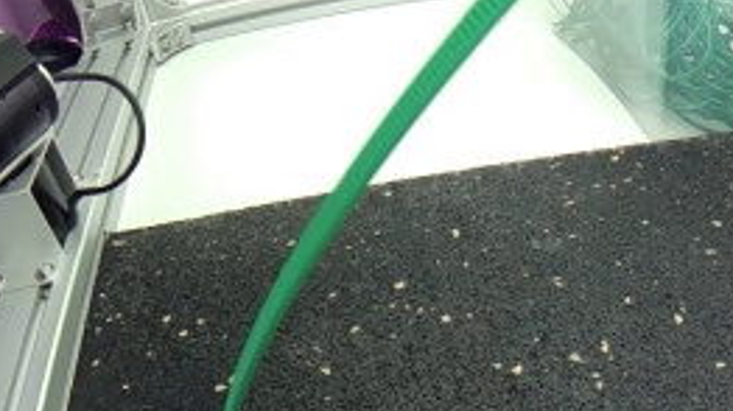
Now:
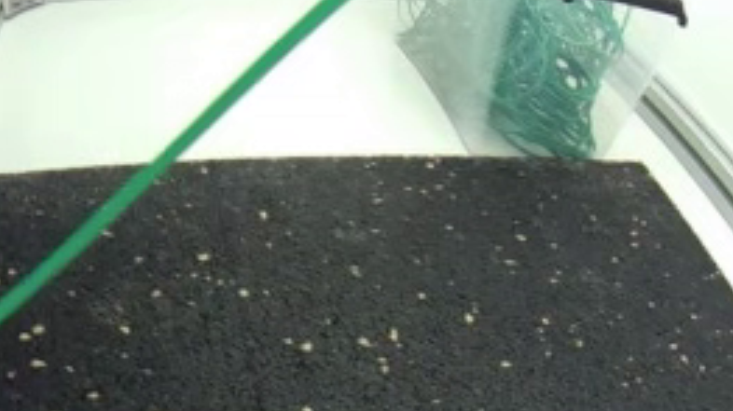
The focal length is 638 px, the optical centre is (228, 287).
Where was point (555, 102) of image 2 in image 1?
[725, 71]
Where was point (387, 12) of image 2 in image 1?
[540, 2]
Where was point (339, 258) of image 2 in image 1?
[539, 270]
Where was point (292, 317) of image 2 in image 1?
[499, 339]
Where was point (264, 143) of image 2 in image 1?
[442, 158]
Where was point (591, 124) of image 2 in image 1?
out of view
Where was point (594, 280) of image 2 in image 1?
out of view
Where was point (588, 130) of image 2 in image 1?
out of view
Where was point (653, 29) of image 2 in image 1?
out of view
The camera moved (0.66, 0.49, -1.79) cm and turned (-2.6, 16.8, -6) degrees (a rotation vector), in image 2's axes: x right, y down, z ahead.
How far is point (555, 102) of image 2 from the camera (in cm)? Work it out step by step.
Match in image 1: (725, 71)
Lens distortion: too large to triangulate
Depth by eye ≈ 43.2 cm
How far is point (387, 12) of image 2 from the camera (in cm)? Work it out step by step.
Match in image 1: (540, 2)
Lens distortion: too large to triangulate
Depth by eye ≈ 67.0 cm
